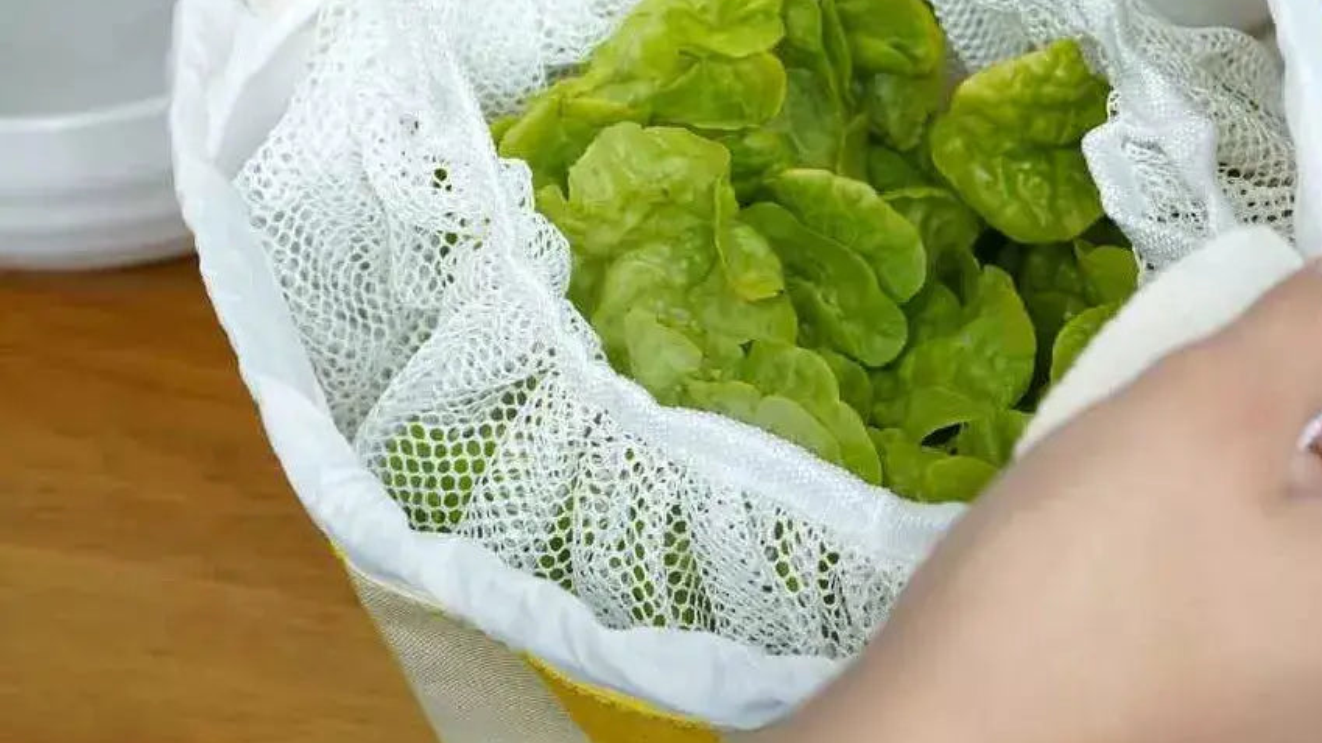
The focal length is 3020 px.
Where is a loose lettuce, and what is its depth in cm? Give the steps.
Position in the image: (816, 215)
Opposite edges: (580, 67), (1058, 376)
Size in the image = sqrt((1058 - 580)^2 + (376 - 67)^2) = 569 px
Real size ≈ 12.0 cm
Distance = focal length * real size / size in the image = 3020 * 12.0 / 569 = 63.7 cm
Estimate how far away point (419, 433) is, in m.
0.596
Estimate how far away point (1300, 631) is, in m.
0.454
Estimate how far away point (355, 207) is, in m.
0.612
